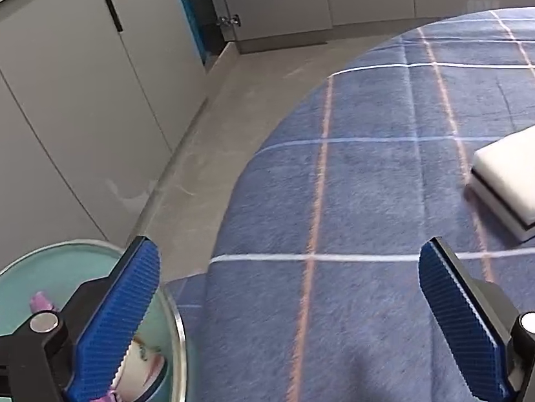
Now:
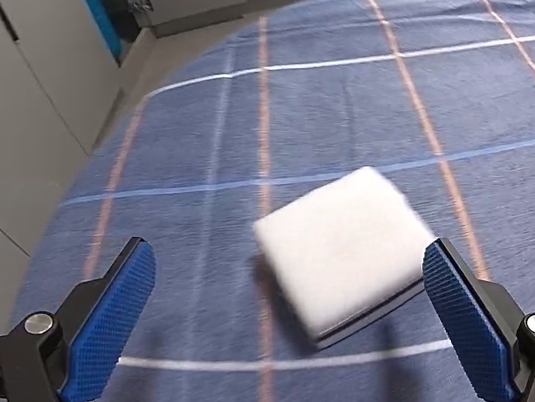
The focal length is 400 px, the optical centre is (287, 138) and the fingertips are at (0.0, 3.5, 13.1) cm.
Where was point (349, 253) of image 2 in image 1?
out of view
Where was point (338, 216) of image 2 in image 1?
[530, 149]
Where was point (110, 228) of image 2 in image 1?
[331, 163]
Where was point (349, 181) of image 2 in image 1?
[531, 131]
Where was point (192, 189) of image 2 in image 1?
[401, 139]
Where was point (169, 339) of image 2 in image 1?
[407, 239]
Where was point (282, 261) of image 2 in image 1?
[501, 172]
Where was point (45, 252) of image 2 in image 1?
[262, 182]
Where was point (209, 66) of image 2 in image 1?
[386, 57]
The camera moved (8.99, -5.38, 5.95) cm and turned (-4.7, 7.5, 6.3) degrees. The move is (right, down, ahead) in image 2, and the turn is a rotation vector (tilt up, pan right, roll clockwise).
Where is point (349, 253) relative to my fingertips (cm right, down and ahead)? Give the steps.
Match in image 1: out of view, so can't triangulate
Estimated depth ≈ 13.9 cm
Right of the camera = (x − centre x) × depth ÷ focal length = (349 − 287) × 13.9 ÷ 400 = 2.2 cm
Down from the camera = (y − centre y) × depth ÷ focal length = (253 − 138) × 13.9 ÷ 400 = 4.0 cm
From the fingertips = (right, down, depth) − fingertips = (2.2, 4.0, 13.9) − (0.0, 3.5, 13.1) = (2.2, 0.5, 0.8) cm
Between the fingers? maybe
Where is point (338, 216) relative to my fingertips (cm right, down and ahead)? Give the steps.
Match in image 1: (530, 149)
Lens distortion: too large to triangulate
Estimated depth ≈ 15.1 cm
Right of the camera = (x − centre x) × depth ÷ focal length = (338 − 287) × 15.1 ÷ 400 = 1.9 cm
Down from the camera = (y − centre y) × depth ÷ focal length = (216 − 138) × 15.1 ÷ 400 = 2.9 cm
From the fingertips = (right, down, depth) − fingertips = (1.9, 2.9, 15.1) − (0.0, 3.5, 13.1) = (1.9, -0.6, 2.0) cm
Between the fingers? no
